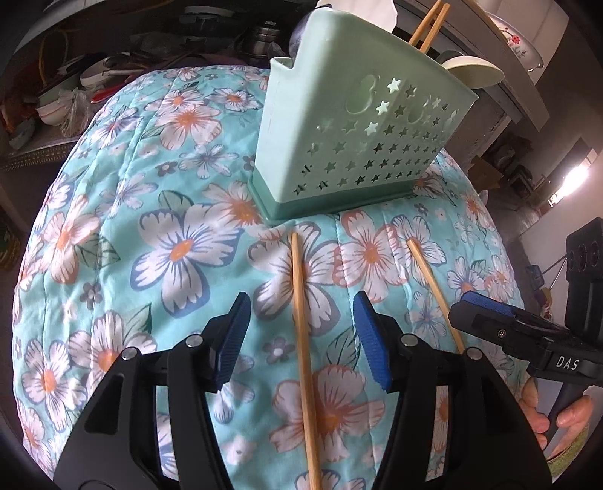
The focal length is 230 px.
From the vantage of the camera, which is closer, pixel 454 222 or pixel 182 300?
pixel 182 300

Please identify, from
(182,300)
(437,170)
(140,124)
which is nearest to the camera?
(182,300)

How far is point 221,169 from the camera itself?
0.179 meters

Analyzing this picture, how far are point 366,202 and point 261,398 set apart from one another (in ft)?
0.572

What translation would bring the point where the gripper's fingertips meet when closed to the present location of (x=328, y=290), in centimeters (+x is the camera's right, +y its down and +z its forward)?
(1.8, -0.1, 2.2)

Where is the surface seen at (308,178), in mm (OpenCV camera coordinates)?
(3, -40, 149)

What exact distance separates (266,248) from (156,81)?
0.965 ft

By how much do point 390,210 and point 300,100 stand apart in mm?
145

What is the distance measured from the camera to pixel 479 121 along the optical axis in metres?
0.380

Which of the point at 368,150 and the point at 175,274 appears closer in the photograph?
the point at 175,274

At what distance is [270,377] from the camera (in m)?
0.114

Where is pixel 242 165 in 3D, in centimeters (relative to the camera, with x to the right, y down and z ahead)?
(-5.3, -6.5, 19.0)

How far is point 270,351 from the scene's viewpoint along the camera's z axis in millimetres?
123

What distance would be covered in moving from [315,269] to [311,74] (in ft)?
0.391

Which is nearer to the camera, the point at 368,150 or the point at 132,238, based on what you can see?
the point at 132,238

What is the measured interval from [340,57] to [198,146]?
0.497 feet

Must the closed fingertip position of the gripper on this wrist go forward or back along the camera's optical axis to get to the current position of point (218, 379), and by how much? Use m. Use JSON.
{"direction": "back", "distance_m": 0.066}

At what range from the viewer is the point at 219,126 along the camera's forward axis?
0.199 meters

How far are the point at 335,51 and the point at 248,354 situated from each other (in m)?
0.159

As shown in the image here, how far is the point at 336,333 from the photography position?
0.457 feet

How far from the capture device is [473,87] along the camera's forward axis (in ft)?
0.414

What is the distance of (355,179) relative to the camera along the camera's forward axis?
176 millimetres

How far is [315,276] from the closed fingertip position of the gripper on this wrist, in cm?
2.8

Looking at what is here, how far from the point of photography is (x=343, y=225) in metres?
0.182

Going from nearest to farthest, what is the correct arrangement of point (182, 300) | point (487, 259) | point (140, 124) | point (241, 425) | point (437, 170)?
point (241, 425), point (182, 300), point (140, 124), point (487, 259), point (437, 170)

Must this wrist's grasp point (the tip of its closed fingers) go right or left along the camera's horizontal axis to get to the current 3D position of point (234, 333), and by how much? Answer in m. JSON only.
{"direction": "left", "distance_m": 0.029}

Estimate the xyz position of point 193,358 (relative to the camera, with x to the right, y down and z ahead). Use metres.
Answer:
(-0.038, 0.041, 0.066)
